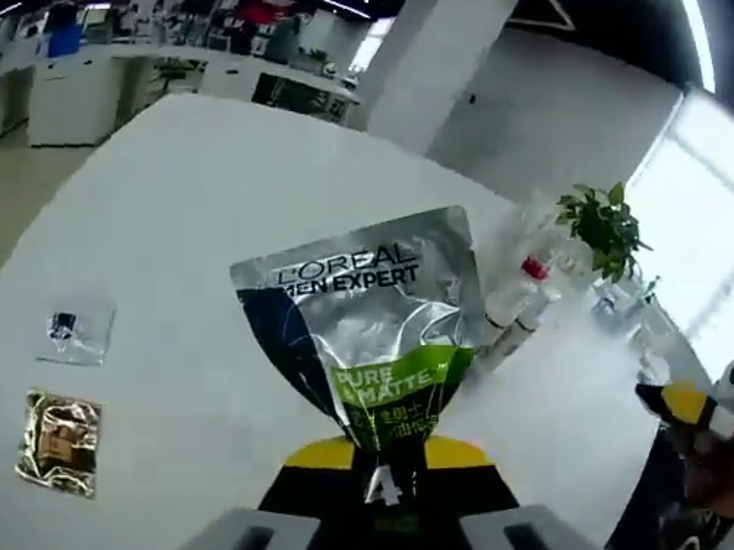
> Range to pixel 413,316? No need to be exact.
88mm
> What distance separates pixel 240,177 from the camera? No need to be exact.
406mm
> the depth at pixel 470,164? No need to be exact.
3096mm
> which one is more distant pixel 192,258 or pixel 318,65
pixel 318,65
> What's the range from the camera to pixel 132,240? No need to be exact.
235mm
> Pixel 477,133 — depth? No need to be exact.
3020mm
